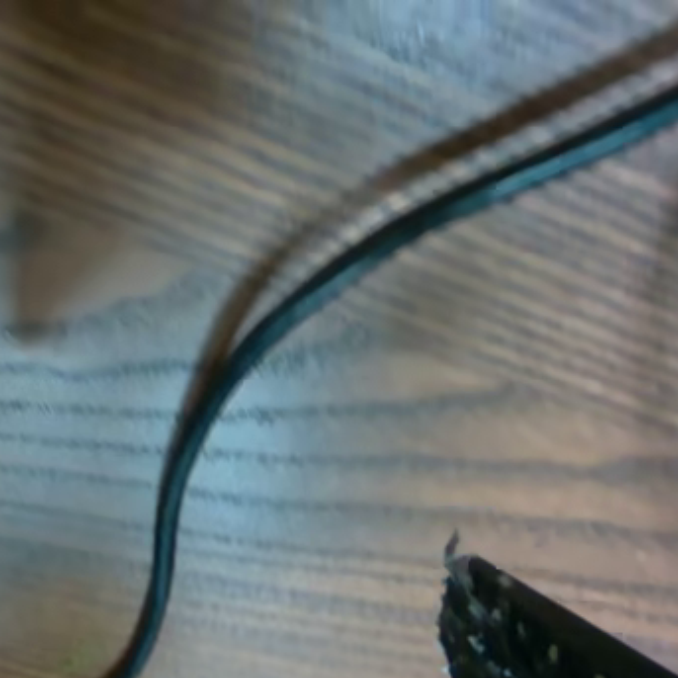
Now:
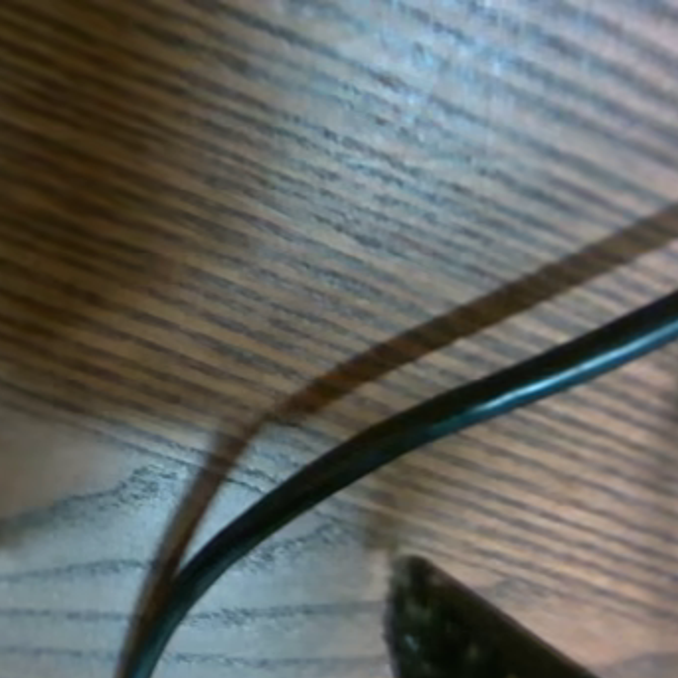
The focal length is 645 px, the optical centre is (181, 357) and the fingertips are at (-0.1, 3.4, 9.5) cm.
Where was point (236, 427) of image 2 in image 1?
[274, 236]
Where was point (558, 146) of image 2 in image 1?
out of view
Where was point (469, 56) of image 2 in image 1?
out of view
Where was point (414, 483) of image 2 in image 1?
[431, 291]
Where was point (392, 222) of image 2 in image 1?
[422, 37]
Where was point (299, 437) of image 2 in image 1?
[331, 247]
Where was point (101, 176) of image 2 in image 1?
out of view
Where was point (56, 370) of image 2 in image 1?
[118, 180]
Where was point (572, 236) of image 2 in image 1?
[588, 47]
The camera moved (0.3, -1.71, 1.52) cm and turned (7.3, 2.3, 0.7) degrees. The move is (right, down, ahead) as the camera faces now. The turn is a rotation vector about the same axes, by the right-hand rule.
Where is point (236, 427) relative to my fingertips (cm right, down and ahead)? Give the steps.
Same point in image 1: (274, 236)
Lens distortion: small
Corrected for the turn = (274, 236) rotated by (-7.3, -2.3, -0.7) degrees = (245, 319)
Shift in y = 319 - 427 = -108 px
Pixels from centre = 319 - 357 = -38 px
Depth = (focal length * move down - pixels from centre * move ahead) / shift = (645 * (-1.71) - (-38) * 1.52) / (-108) = (-1102.95 - (-57.76)) / (-108) = -1045.19 / (-108) = 9.7 cm
Right of the camera = (x - centre x) * depth / focal length = (236 - 181) * 9.7 / 645 = 0.8 cm
Down from the camera = (y - centre y) * depth / focal length = (427 - 357) * 9.7 / 645 = 1.1 cm
Offset = (right, down, depth) - fingertips = (0.8, 1.1, 9.7) - (-0.1, 3.4, 9.5) = (0.9, -2.3, 0.2) cm
Between the fingers? no
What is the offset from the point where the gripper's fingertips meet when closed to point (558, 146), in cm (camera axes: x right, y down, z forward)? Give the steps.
Same point in image 1: out of view, so can't triangulate
Depth by eye ≈ 8.0 cm
Right of the camera = (x - centre x) * depth / focal length = (558 - 181) * 8.0 / 645 = 4.7 cm
Down from the camera = (y - centre y) * depth / focal length = (146 - 357) * 8.0 / 645 = -2.6 cm
Offset = (right, down, depth) - fingertips = (4.7, -2.6, 8.0) - (-0.1, 3.4, 9.5) = (4.8, -6.0, -1.5) cm
Between the fingers? no
